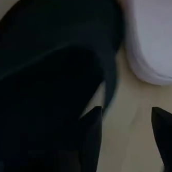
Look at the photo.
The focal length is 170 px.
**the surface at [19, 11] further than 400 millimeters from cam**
nope

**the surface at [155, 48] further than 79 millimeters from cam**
yep

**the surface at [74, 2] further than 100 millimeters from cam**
yep

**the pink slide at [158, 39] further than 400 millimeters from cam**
nope

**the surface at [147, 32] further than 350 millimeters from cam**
nope

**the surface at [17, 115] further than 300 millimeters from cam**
nope

